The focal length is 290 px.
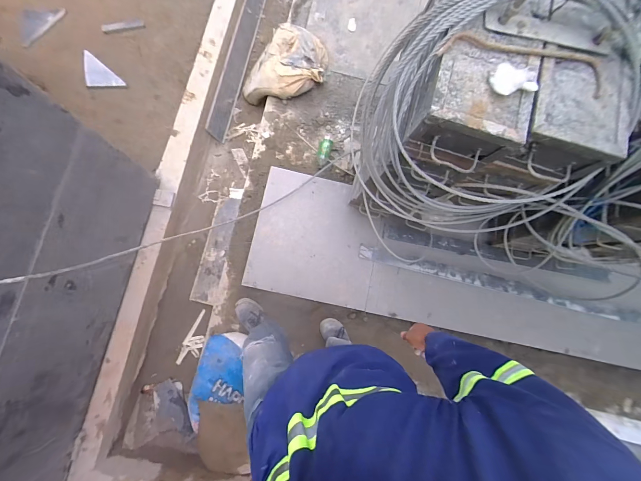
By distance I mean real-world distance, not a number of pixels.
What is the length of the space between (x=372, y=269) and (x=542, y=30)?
1011 mm

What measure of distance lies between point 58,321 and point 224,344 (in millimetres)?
600

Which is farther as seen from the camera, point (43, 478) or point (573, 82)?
point (43, 478)

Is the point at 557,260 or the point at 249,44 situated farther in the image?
the point at 249,44

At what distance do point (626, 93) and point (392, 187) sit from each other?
0.550m

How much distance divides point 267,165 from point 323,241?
1.647 feet

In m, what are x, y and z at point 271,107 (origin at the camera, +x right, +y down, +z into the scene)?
(-0.262, -0.712, 1.538)

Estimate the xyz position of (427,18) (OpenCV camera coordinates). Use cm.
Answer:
(24.0, -49.9, 64.1)

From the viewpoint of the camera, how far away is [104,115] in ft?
4.946

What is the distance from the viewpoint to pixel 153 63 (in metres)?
1.557

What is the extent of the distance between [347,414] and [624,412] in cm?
223.3

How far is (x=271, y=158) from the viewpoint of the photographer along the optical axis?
149.2 centimetres

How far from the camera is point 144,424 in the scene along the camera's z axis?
1.410 m

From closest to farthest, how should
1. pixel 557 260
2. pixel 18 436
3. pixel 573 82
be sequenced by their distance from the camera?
pixel 573 82 < pixel 18 436 < pixel 557 260

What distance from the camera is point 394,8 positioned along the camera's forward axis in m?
1.606

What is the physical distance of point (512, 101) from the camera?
59.5cm

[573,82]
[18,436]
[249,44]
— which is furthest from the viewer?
[249,44]

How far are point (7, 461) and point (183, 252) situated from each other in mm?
942

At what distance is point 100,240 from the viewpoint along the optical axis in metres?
1.032

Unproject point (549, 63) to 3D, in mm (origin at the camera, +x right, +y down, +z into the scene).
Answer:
(494, -381, 617)

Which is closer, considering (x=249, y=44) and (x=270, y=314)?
(x=270, y=314)

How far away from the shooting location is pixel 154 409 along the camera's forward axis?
4.718ft

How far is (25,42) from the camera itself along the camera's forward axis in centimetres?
148.9
